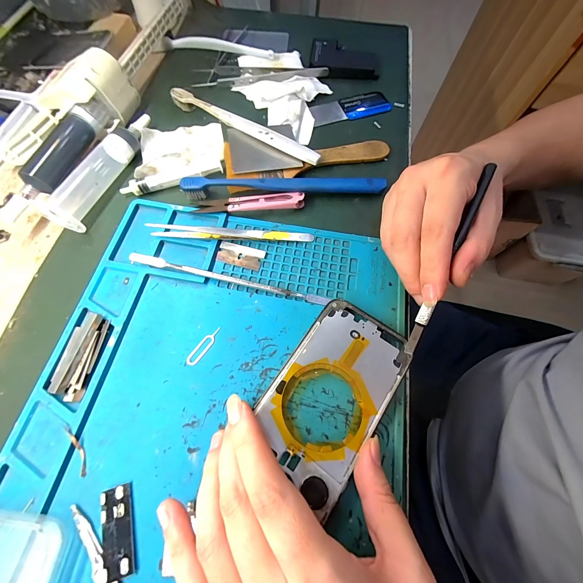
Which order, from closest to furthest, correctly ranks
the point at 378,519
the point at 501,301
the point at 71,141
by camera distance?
the point at 378,519 → the point at 71,141 → the point at 501,301

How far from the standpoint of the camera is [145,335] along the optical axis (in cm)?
19.8

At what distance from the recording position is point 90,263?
0.733 ft

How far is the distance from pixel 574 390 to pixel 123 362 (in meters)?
0.393

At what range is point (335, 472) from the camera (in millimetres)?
162

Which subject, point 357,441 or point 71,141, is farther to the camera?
point 71,141

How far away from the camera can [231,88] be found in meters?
0.310

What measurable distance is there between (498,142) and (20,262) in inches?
16.46

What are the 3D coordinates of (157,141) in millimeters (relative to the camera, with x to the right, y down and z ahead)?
(-139, -155, 273)

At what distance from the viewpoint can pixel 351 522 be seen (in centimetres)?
15.8

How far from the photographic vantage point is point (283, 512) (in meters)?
0.113

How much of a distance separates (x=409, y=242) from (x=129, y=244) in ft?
0.741

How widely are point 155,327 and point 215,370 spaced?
0.190 ft

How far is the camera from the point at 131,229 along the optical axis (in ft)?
0.772

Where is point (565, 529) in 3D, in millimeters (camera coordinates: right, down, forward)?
(215, 187, 207)

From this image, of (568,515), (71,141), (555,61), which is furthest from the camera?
(555,61)

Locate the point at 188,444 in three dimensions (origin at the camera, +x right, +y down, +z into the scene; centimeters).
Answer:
(-6.7, 10.0, 17.3)

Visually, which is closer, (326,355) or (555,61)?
(326,355)

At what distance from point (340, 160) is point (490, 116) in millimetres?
654

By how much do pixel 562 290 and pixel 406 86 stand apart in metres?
1.183

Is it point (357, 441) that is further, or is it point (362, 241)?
point (362, 241)

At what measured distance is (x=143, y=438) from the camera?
17.2 centimetres

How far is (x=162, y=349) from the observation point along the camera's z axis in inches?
7.66
